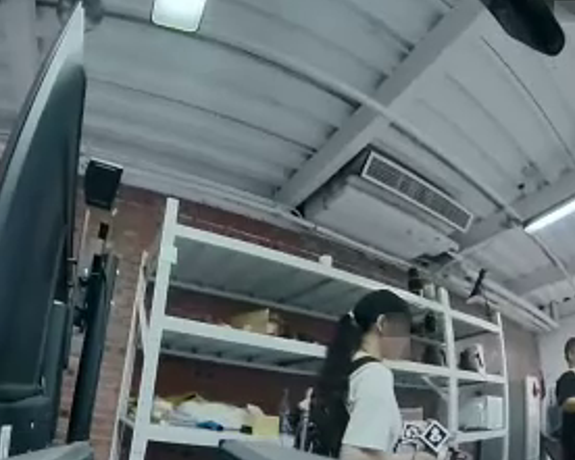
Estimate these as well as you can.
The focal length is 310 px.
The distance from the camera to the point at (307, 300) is 2.08 m.
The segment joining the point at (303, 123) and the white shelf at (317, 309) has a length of 1.25 m.
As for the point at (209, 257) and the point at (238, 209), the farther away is the point at (238, 209).
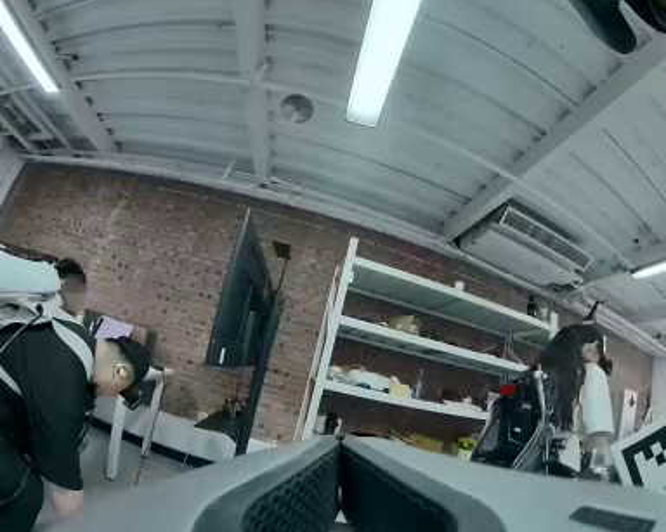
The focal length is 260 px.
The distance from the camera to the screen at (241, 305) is 1.20 m.
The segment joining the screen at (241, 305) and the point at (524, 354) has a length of 2.93 m.
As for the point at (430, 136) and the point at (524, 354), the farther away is the point at (524, 354).
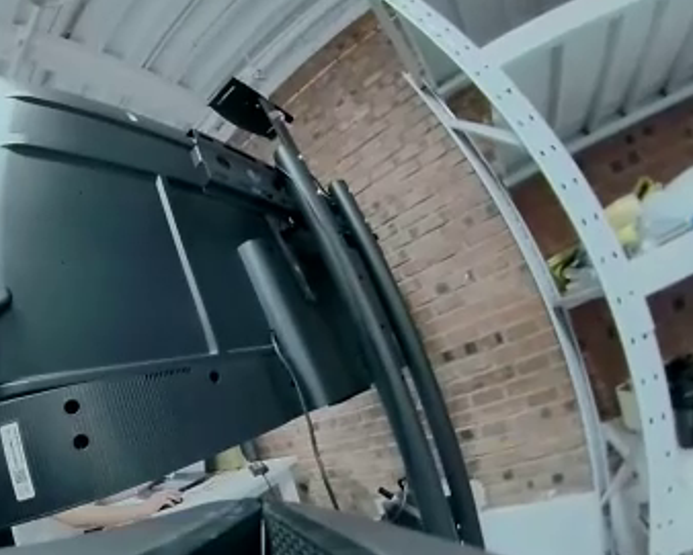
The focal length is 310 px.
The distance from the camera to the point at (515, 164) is 0.98 m.
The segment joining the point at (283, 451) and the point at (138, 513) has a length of 0.77 m.
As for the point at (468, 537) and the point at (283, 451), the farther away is the point at (283, 451).
